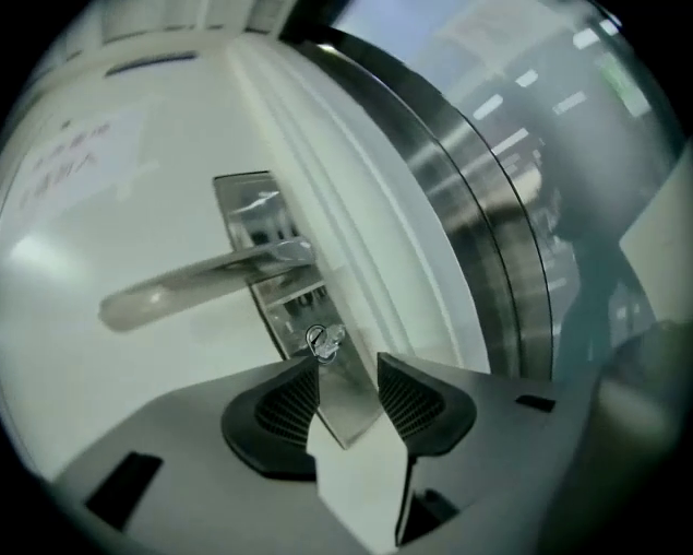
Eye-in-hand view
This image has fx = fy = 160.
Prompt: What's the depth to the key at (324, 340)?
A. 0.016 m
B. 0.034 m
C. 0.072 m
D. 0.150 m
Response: D

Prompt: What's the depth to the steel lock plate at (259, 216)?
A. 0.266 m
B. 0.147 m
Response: B

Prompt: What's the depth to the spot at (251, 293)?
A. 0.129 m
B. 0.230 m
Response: A

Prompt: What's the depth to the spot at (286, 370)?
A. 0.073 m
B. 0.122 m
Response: A

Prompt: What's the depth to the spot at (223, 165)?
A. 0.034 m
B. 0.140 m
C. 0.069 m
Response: B

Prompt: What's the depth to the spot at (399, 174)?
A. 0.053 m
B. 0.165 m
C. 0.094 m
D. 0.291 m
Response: D

